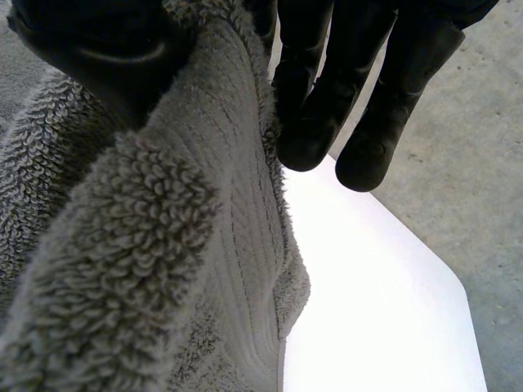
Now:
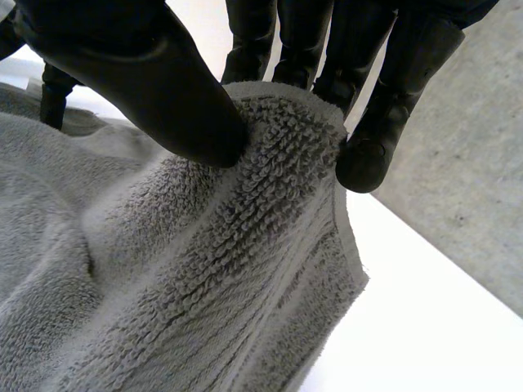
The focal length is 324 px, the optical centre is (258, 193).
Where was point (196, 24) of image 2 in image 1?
out of view
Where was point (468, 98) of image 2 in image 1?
out of view
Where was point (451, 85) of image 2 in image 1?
out of view
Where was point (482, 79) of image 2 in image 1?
out of view
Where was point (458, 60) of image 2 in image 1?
out of view
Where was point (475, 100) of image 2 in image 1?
out of view
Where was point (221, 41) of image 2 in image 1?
out of view
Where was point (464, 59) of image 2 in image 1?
out of view
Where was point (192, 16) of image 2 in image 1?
out of view
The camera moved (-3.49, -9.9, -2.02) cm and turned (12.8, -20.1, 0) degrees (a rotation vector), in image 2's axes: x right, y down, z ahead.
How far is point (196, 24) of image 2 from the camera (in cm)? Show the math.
Match in image 1: out of view, so can't triangulate
Depth by eye ~ 86.5 cm
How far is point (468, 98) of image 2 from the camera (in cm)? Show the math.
Match in image 1: out of view, so can't triangulate
Depth by eye ~ 57.9 cm
